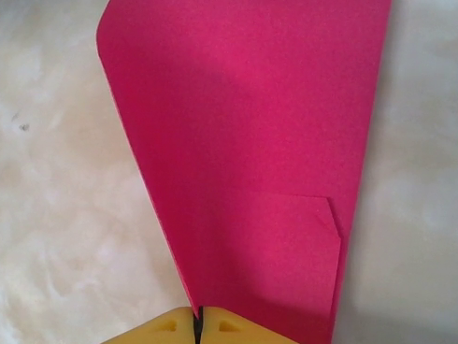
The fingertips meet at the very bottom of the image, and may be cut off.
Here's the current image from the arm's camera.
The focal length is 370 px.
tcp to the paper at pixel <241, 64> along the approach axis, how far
approximately 6.4 cm
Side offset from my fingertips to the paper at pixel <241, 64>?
1.5 cm right
